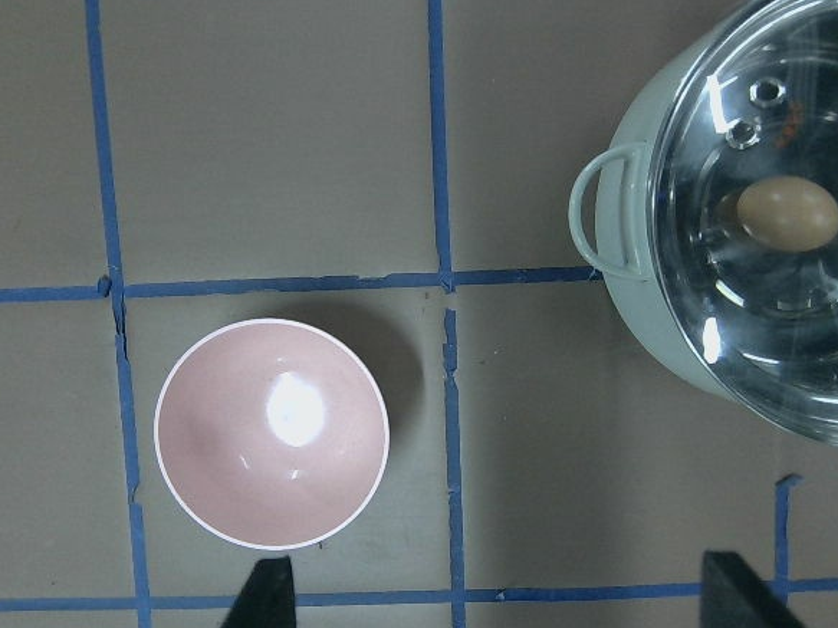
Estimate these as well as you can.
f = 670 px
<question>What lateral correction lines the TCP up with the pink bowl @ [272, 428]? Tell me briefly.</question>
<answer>136 millimetres to the left or so.</answer>
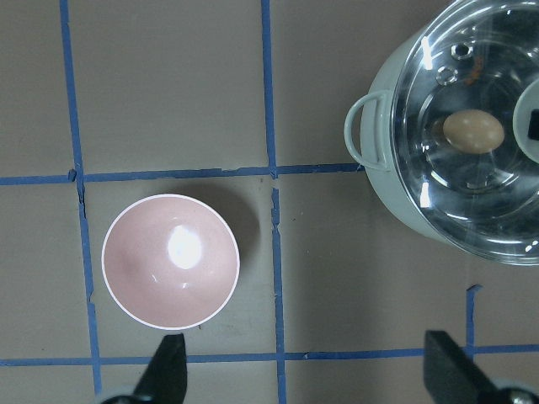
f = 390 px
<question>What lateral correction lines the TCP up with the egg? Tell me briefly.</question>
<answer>181 millimetres to the right or so.</answer>
